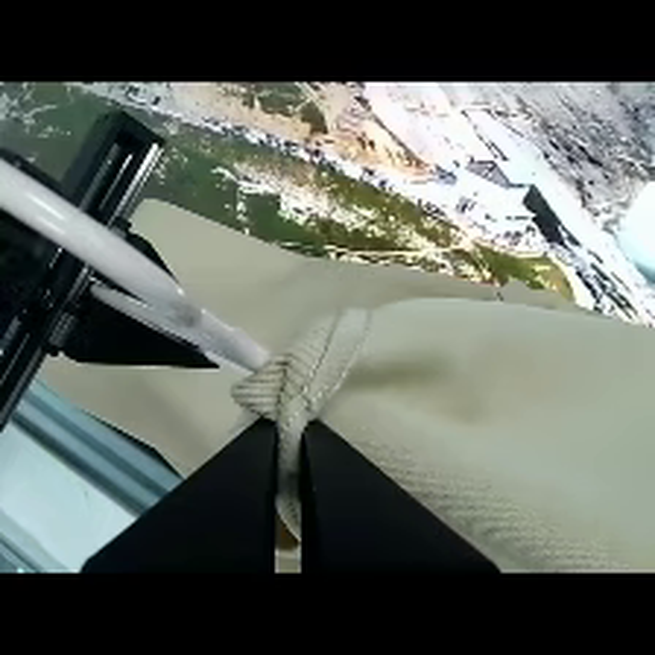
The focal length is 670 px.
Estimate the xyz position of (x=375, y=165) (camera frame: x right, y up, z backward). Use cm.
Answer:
(6.7, 14.4, -48.7)

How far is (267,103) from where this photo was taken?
1.722 ft

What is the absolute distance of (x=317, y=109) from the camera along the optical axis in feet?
1.672

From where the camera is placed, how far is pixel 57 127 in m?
0.577

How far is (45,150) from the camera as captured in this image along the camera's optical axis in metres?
0.577

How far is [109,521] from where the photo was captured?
519 mm

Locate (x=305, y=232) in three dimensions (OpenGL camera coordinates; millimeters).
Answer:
(16, 97, -497)

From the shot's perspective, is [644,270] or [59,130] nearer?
[644,270]

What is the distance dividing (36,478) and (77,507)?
0.154 ft

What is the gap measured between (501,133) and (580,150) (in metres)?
0.053

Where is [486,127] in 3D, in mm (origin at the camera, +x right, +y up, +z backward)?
(141, 163, -465)

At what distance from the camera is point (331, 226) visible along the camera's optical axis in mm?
491

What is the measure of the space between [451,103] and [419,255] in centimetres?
11.3

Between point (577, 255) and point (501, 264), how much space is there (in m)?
0.046

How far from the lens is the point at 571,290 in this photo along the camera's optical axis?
0.429 metres

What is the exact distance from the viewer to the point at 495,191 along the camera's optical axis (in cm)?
45.6

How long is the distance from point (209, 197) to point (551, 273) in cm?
26.1

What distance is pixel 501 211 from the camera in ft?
1.482
